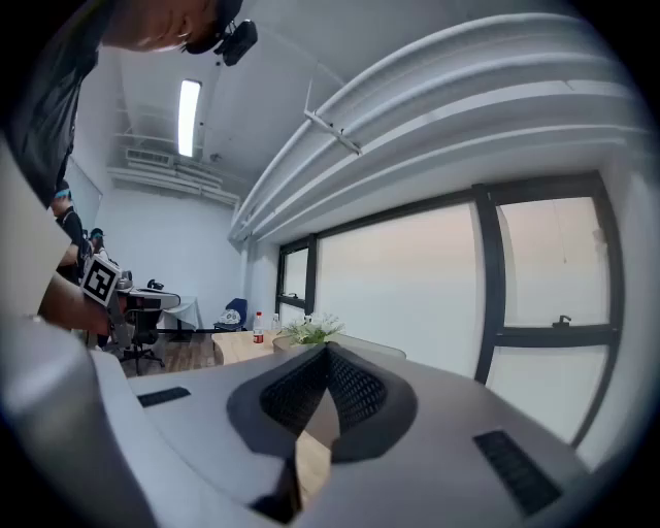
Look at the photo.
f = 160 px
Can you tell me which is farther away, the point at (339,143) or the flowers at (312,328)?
The point at (339,143).
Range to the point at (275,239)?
~7.3 ft.
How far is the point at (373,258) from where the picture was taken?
~4.2 ft.
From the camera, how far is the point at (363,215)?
~4.2 ft.
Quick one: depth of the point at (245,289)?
~8.7 ft.
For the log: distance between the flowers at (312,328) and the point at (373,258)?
~3.1 ft.
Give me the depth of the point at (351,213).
~4.2 ft.
